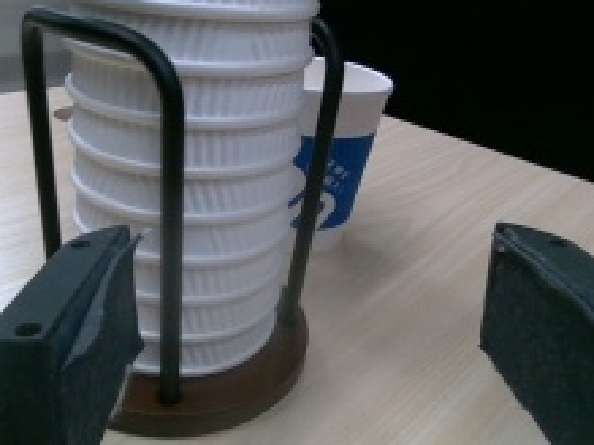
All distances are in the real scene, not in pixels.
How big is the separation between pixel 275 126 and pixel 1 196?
0.222 metres

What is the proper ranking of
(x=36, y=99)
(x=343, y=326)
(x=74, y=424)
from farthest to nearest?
(x=343, y=326)
(x=36, y=99)
(x=74, y=424)

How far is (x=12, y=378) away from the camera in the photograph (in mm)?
65

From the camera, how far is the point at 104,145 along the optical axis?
169mm

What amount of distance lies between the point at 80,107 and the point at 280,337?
0.114 m

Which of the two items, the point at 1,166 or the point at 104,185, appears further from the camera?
the point at 1,166

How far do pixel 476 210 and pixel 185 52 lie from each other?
29.0cm

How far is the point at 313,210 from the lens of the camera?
8.63 inches

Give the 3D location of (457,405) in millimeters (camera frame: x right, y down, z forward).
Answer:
(60, 70, 227)

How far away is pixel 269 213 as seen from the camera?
19.0 cm

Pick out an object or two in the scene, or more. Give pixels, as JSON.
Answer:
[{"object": "black wire holder", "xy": [172, 213]}]

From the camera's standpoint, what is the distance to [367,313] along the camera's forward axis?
0.275 m

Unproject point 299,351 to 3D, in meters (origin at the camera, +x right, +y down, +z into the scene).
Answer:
(0.001, 0.049, 0.226)

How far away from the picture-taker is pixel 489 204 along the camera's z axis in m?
0.409

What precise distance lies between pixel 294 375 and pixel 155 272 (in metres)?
0.070

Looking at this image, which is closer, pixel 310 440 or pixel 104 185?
pixel 104 185

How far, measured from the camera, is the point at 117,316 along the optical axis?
90 millimetres

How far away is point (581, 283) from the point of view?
0.081 m
